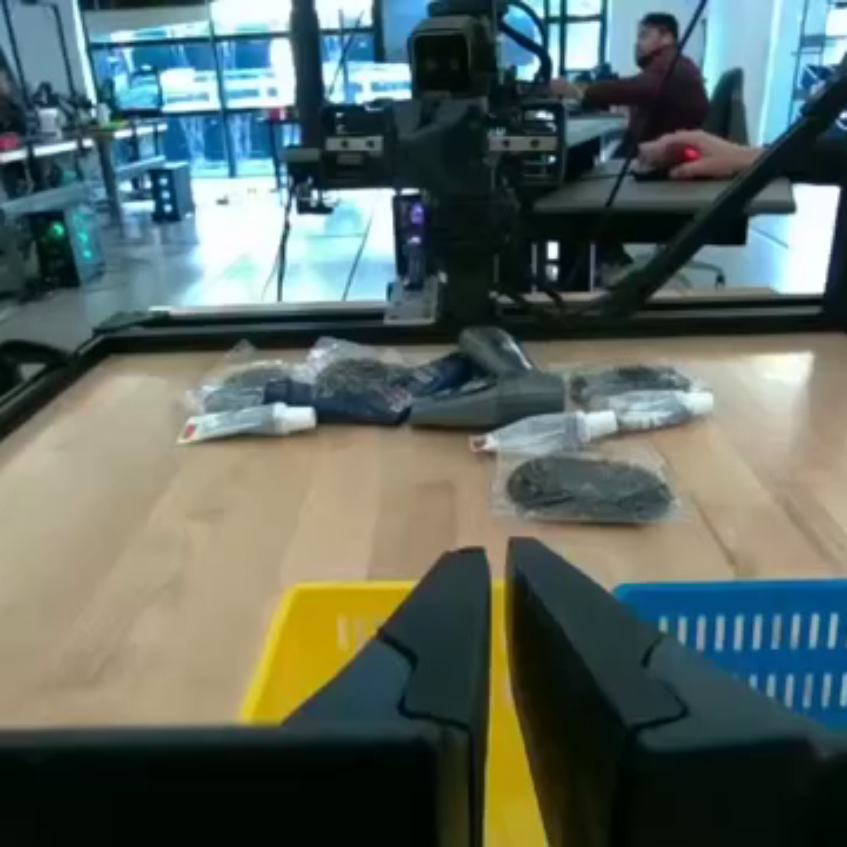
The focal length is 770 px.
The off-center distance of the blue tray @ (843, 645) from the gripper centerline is 14.6 cm right.
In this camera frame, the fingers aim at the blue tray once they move down.
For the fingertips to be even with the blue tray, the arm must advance 13.9 cm.
